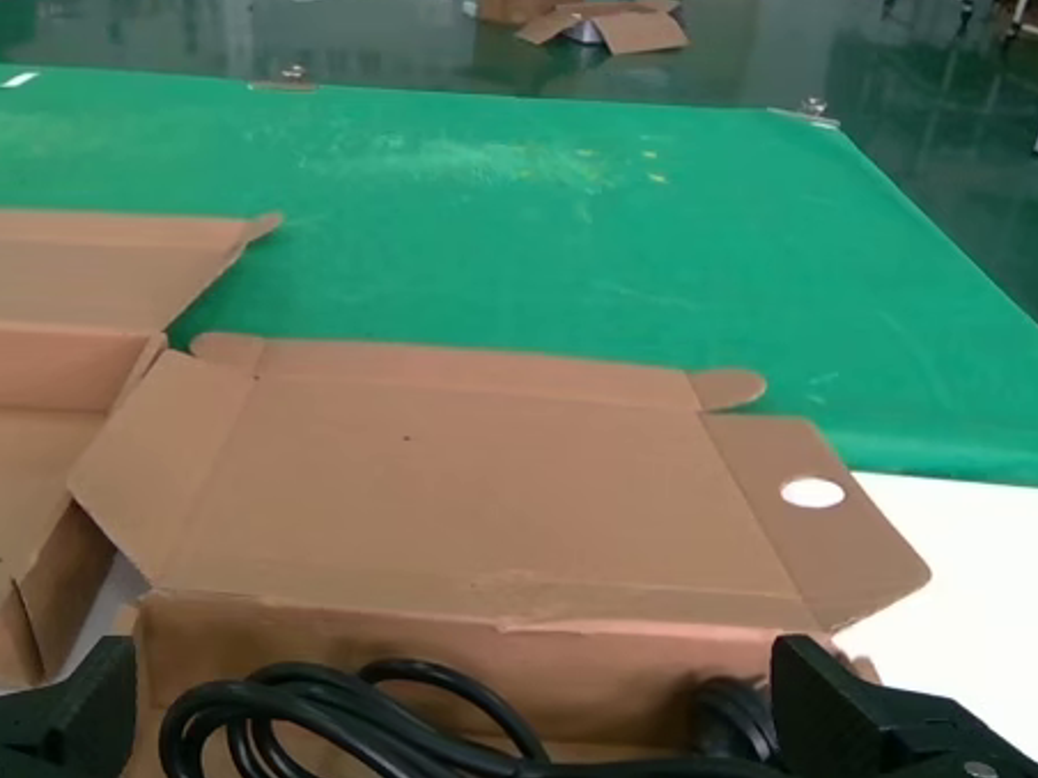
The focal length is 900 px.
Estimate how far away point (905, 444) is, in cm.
45.0
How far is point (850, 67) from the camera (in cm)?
333.3
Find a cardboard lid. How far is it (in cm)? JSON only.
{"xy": [513, 489], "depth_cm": 37.4}
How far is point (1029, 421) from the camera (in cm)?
46.8
